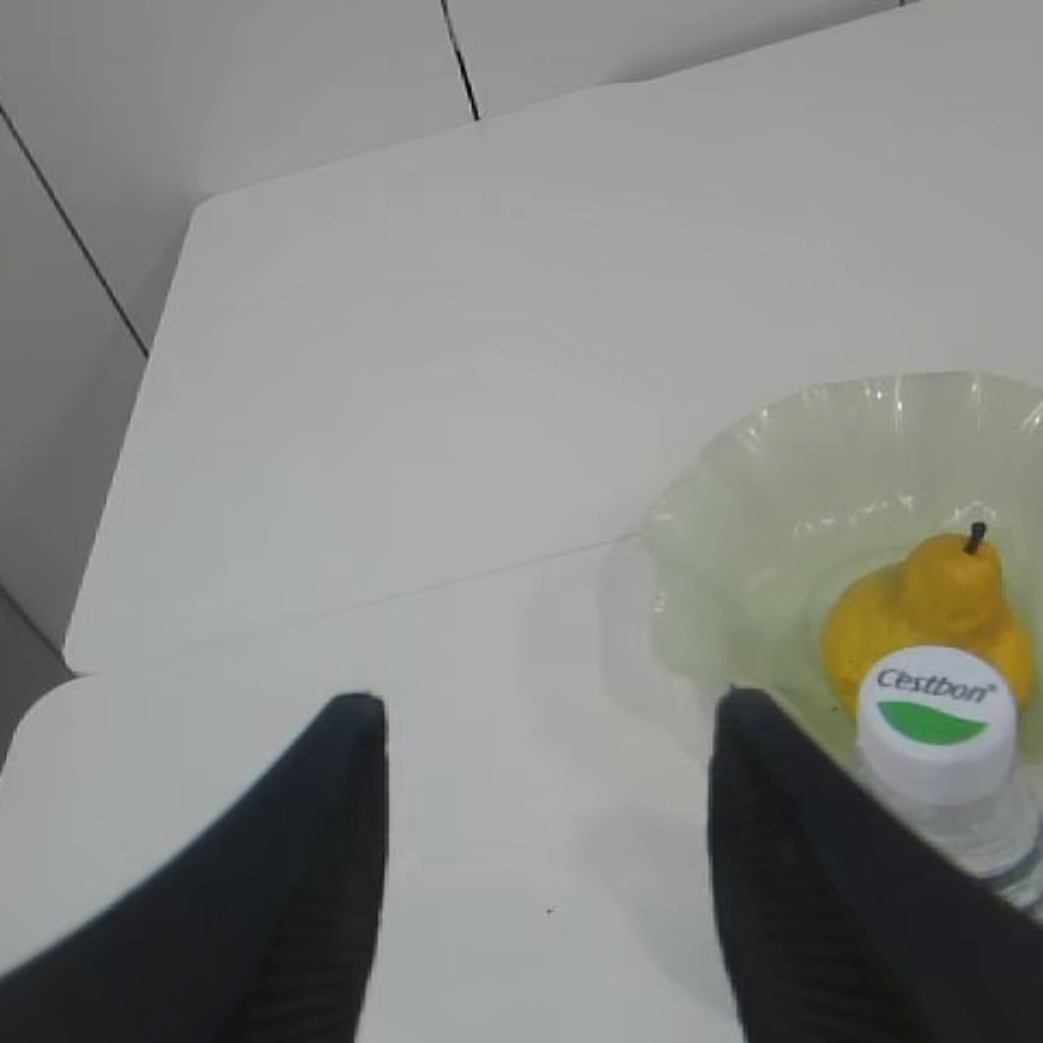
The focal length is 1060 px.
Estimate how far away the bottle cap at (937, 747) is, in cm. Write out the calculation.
Physical size: about 3.4 cm
Opposite edges: (937, 646), (937, 805)
Size in the image = 805 - 646 = 159 px
Depth = focal length * physical size / size in the image = 1060 * 3.4 / 159 = 22.7 cm
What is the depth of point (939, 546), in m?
0.380
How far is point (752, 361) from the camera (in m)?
0.632
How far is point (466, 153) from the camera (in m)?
0.953
